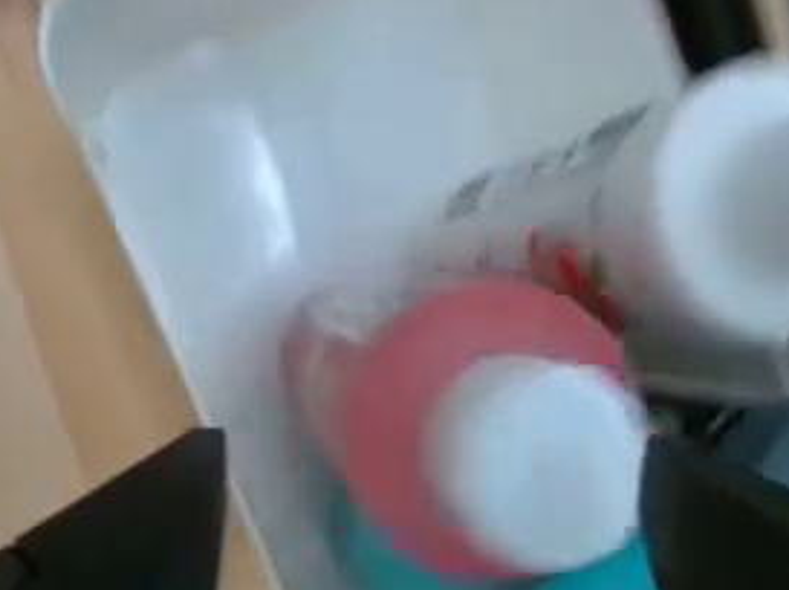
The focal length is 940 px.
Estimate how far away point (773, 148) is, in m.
0.151
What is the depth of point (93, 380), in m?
0.275
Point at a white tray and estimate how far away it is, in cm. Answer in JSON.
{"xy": [368, 30], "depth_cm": 29.3}
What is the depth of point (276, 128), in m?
0.286
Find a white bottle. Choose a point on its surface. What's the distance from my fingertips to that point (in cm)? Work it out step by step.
Where the fingertips would meet: at (439, 474), depth ≈ 10.9 cm
White bottle: at (723, 218), depth ≈ 15.9 cm
Forward = object depth − fingertip depth = 15.9 − 10.9 = 5.0 cm
Right of the fingertips ≈ 5.3 cm
Down from the fingertips ≈ -3.5 cm
Straight-line distance = √(forward² + right² + down²) = √(5.0² + 5.3² + (-3.5)²) = 8.1 cm
